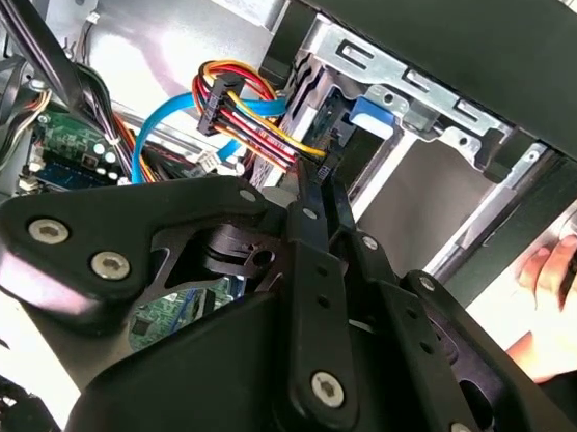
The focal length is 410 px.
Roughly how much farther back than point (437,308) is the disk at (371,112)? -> 4.1 centimeters
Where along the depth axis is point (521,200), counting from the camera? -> 15.9 centimeters
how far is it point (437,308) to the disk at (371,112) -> 7.6 centimeters
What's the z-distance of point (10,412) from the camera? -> 33.3 centimeters
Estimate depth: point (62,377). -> 6.2 centimeters
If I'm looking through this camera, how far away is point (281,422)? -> 6.2 centimeters
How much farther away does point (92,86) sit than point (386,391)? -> 14.9 centimeters
